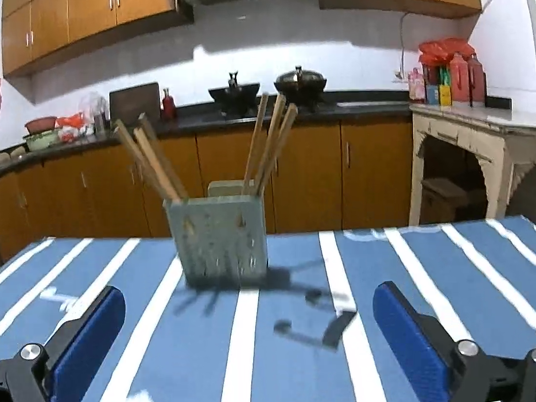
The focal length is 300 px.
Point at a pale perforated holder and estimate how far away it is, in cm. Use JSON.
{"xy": [219, 232], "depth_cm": 39.2}
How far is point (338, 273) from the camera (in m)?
0.432
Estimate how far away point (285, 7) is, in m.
1.723
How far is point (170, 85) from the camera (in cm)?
197.5
